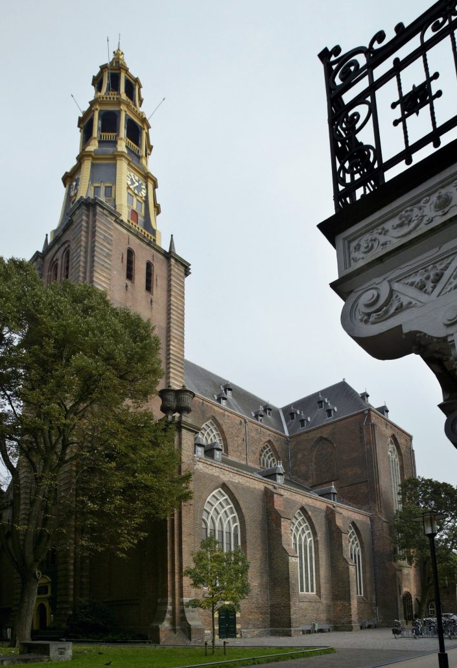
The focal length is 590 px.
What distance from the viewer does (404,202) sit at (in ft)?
11.5

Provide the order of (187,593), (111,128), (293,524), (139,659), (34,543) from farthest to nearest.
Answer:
(111,128), (293,524), (187,593), (34,543), (139,659)

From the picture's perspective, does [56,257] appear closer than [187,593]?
No

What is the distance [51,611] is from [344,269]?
2684cm

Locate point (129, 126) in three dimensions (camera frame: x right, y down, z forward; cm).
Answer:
(-742, -1554, 4368)

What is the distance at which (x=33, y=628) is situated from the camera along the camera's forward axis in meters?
25.9

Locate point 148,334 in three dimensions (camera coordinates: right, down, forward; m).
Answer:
(-3.08, 0.04, 22.63)

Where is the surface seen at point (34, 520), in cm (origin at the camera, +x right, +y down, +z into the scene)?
(-628, 602, 1898)

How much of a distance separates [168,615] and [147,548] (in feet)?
9.08

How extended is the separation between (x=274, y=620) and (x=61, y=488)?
12.3 metres

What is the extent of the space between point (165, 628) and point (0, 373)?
36.7ft

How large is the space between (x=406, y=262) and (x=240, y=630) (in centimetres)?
2719

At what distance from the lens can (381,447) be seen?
4398 cm

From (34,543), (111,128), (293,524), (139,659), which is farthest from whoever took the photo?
(111,128)

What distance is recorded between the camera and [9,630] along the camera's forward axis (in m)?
26.3

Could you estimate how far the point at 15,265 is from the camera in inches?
835

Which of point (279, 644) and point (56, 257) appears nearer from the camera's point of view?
point (279, 644)

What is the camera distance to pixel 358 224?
3708 millimetres

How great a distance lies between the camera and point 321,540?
35.1m

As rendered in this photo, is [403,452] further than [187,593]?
Yes

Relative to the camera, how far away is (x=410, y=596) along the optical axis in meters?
40.7

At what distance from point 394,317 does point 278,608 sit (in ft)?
95.7

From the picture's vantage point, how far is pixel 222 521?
2787 cm
